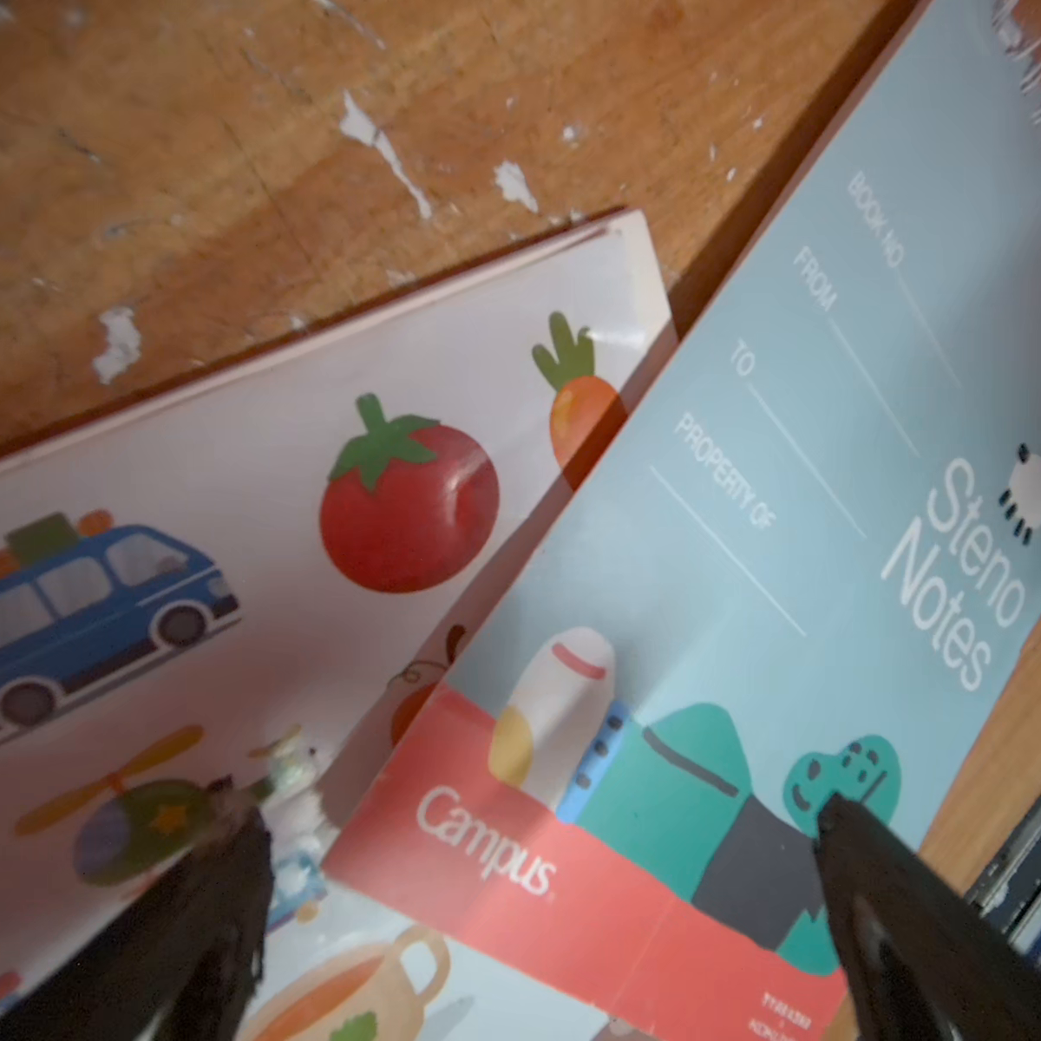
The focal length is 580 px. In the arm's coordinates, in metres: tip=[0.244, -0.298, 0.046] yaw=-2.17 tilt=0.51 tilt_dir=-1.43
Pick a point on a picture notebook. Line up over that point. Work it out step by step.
Picture notebook: pixel (48, 586)
Where the gripper would land: (481, 764)
Error right in the picture ~ -0.067 m
Error up in the picture ~ 0.040 m
Picture right, in the arm's axes = (cos(yaw), sin(yaw)) = (cos(-2.17), sin(-2.17)) = (-0.564, -0.826)
Picture up, in the arm's axes = (-sin(yaw), cos(yaw)) = (0.826, -0.564)
Move = error right * picture right + error up * picture up = -0.067 * (-0.564, -0.826) + 0.040 * (0.826, -0.564) = (0.071, 0.033) m
Target = tip + move = (0.244, -0.298) + (0.071, 0.033) = (0.315, -0.265) m
Length of the move = sqrt(0.071**2 + 0.033**2) = 0.078 m
Already lined up (within 0.02 m)? 0.078 >= 0.02, so no
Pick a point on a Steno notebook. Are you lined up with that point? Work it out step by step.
Steno notebook: pixel (813, 504)
Where the gripper would land: (481, 764)
Error right in the picture ~ 0.082 m
Error up in the picture ~ 0.044 m
Picture right, in the arm's axes = (cos(yaw), sin(yaw)) = (cos(-2.17), sin(-2.17)) = (-0.564, -0.826)
Picture up, in the arm's axes = (-sin(yaw), cos(yaw)) = (0.826, -0.564)
Move = error right * picture right + error up * picture up = 0.082 * (-0.564, -0.826) + 0.044 * (0.826, -0.564) = (-0.010, -0.093) m
Target = tip + move = (0.244, -0.298) + (-0.010, -0.093) = (0.234, -0.391) m
Length of the move = sqrt((-0.010)**2 + (-0.093)**2) = 0.094 m
Lined up (within 0.02 m)? 0.094 >= 0.02, so no
